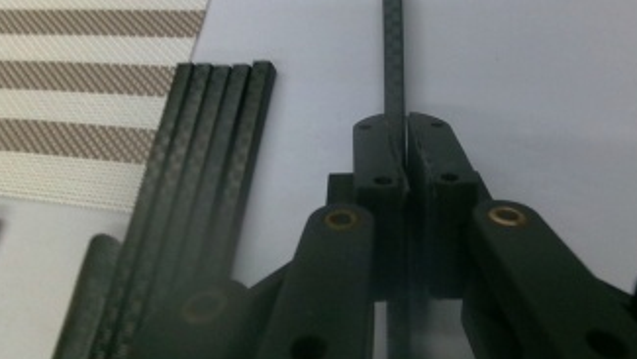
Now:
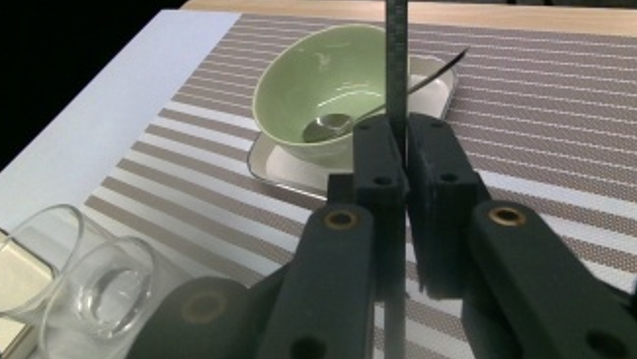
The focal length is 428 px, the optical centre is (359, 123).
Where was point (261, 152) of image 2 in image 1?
out of view
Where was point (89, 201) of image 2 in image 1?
out of view
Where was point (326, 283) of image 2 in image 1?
on the gripper
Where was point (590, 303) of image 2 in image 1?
on the gripper
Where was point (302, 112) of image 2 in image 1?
out of view
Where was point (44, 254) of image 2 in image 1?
out of view
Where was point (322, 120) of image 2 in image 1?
out of view
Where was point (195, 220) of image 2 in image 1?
out of view
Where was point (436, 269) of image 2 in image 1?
on the gripper
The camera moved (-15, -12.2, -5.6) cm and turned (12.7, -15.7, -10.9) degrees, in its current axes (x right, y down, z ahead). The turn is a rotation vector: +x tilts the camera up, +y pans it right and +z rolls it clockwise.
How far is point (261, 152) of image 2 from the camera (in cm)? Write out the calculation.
In image 1: out of view, so can't triangulate
Estimated depth: about 36.8 cm
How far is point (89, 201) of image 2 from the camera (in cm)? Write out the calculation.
In image 1: out of view, so can't triangulate
Estimated depth: about 40.8 cm
